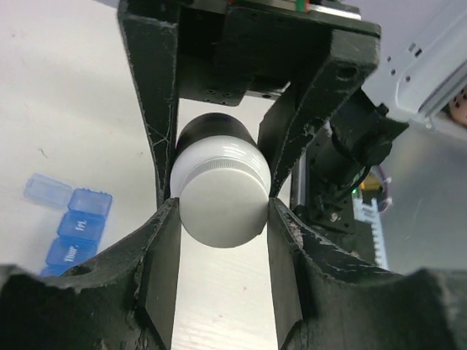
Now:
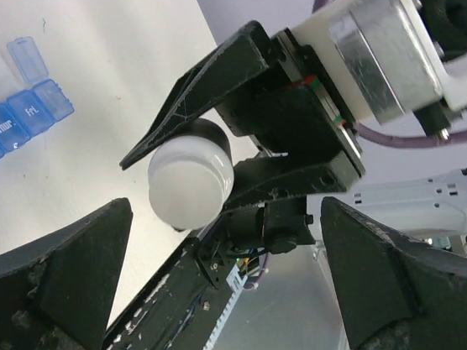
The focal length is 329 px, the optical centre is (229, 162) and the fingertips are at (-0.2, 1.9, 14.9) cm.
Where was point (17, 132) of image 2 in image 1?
[84, 249]
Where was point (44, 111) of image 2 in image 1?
[91, 216]
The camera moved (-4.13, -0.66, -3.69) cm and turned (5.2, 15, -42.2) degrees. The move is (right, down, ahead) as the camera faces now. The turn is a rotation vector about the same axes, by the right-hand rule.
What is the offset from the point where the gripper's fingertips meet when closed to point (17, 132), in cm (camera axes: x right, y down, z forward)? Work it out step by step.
In image 1: (84, 249)
Lens distortion: small
Without the rotation = (84, 249) rotated by (-5.2, -15, 42.2) degrees = (-70, 118)
Shift in x = -70 - 17 = -87 px
Pixels from centre = -70 - 229 = -299 px
Depth = (focal length · move right - pixels from centre · move ahead) / shift = (329 · (-4.13) - (-299) · (-3.69)) / (-87) = (-1358.77 - 1103.31) / (-87) = -2462.08 / (-87) = 28.3 cm
Right of the camera ≈ -18.5 cm
Down from the camera ≈ -2.6 cm
From the fingertips = (right, down, depth) - fingertips = (-18.5, -2.6, 28.3) - (-0.2, 1.9, 14.9) = (-18.3, -4.5, 13.4) cm
Between the fingers? no
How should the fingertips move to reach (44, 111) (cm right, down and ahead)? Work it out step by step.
In image 1: (91, 216)
Lens distortion: small
Without the rotation = (91, 216) rotated by (-5.2, -15, 42.2) degrees = (-31, 96)
Shift in x = -31 - 44 = -75 px
Pixels from centre = -31 - 229 = -260 px
Depth = (focal length · move right - pixels from centre · move ahead) / shift = (329 · (-4.13) - (-260) · (-3.69)) / (-75) = (-1358.77 - 959.4) / (-75) = -2318.17 / (-75) = 30.9 cm
Right of the camera = (x - centre x) · depth / focal length = (44 - 229) · 30.9 / 329 = -17.4 cm
Down from the camera = (y - centre y) · depth / focal length = (111 - 162) · 30.9 / 329 = -4.8 cm
From the fingertips = (right, down, depth) - fingertips = (-17.4, -4.8, 30.9) - (-0.2, 1.9, 14.9) = (-17.2, -6.7, 16.0) cm
Between the fingers? no
